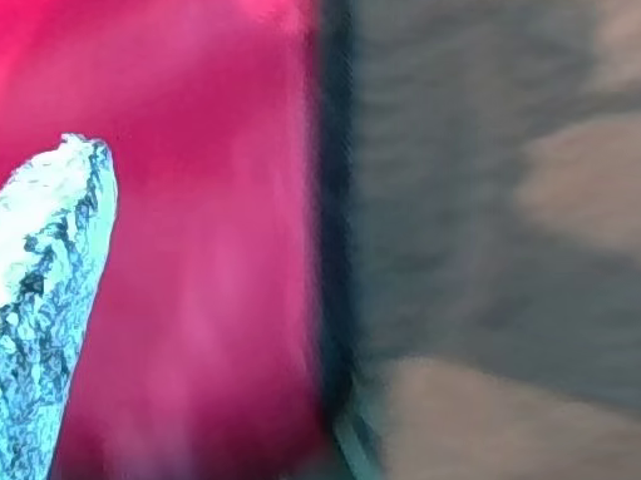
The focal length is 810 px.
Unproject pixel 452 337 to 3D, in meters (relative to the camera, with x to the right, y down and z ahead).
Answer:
(0.060, 0.044, 0.363)

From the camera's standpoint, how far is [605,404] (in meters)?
0.400

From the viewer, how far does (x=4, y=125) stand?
0.885 feet

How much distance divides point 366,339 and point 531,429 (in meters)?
0.110

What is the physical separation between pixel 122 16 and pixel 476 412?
0.248 meters

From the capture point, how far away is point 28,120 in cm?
27.0

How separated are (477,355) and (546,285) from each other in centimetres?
4.7

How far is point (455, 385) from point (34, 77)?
22.9 cm

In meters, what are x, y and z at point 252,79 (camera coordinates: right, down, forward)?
(-0.022, -0.054, 0.273)

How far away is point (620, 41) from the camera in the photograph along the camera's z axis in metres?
0.286

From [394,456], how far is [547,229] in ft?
0.480

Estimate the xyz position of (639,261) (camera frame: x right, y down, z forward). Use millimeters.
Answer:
(140, 10, 349)

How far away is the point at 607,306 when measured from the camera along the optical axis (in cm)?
36.2

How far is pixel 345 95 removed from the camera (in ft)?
0.948

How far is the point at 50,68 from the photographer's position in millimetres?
264

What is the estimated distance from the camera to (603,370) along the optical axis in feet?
1.264

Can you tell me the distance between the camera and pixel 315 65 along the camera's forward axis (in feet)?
0.909

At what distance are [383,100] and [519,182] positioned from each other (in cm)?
6.8
